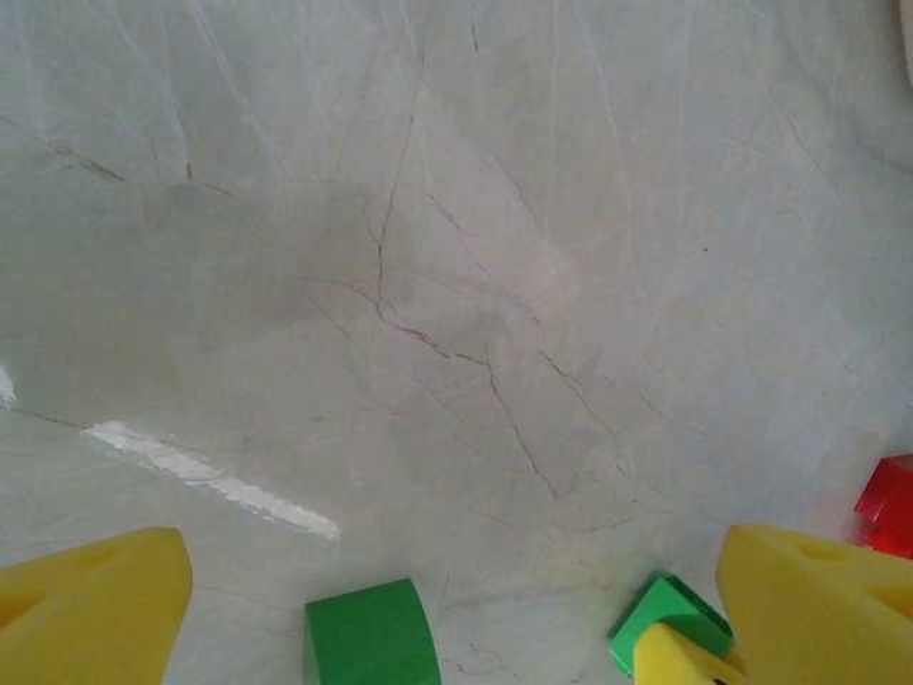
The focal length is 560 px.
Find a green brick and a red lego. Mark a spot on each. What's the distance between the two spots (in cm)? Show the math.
Green brick: at (368, 634), depth ~ 15.0 cm
Red lego: at (886, 503), depth ~ 27.3 cm
Gap across the image ~ 23.8 cm
Depth gap = 27.3 - 15.0 = 12.3 cm
Distance = sqrt(gap across the image**2 + depth gap**2) = sqrt(23.8**2 + 12.3**2) = 26.8 cm
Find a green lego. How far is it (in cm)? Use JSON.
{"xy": [666, 600], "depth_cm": 21.8}
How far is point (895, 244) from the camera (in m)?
0.206
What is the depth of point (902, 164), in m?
0.189
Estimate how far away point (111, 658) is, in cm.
7.4
